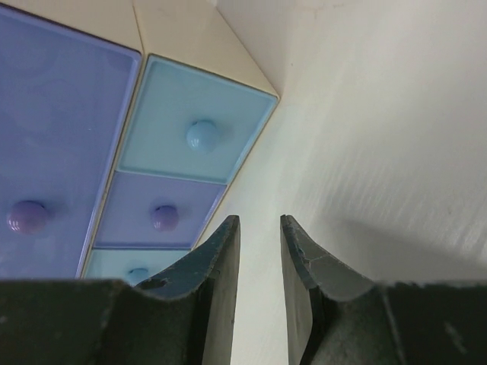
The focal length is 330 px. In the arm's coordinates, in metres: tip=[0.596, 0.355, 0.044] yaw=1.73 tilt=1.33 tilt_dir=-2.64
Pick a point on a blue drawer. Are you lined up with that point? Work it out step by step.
Blue drawer: at (160, 208)
Going straight down, the gripper lands at: (304, 225)
Error right in the picture ≈ -0.103 m
Error up in the picture ≈ 0.021 m
Picture right, in the arm's axes = (cos(yaw), sin(yaw)) = (cos(1.73), sin(1.73)) = (-0.159, 0.987)
Picture up, in the arm's axes = (-sin(yaw), cos(yaw)) = (-0.987, -0.159)
Move = error right · picture right + error up · picture up = -0.103 · (-0.159, 0.987) + 0.021 · (-0.987, -0.159) = (-0.004, -0.105) m
Goal = tip + move = (0.596, 0.355) + (-0.004, -0.105) = (0.592, 0.250) m
Length of the move = √((-0.004)² + (-0.105)²) = 0.105 m
Lined up (within 0.02 m)? 0.105 ≥ 0.02, so no
